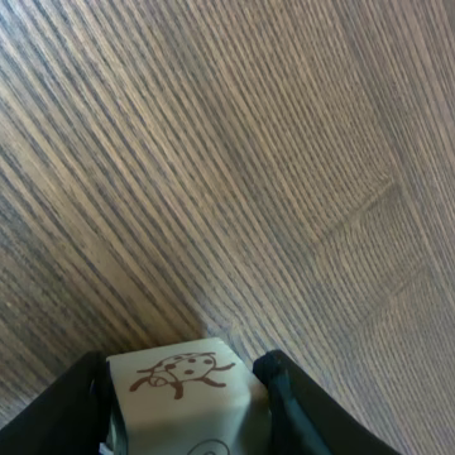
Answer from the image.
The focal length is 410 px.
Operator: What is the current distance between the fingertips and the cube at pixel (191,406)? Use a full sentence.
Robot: The distance separating the cube at pixel (191,406) from the fingertips is 1.6 cm.
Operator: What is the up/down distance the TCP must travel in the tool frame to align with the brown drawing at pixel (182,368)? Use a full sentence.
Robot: In the end effector frame, the vertical misalignment between the approach axis and the brown drawing at pixel (182,368) is 0.3 cm up.
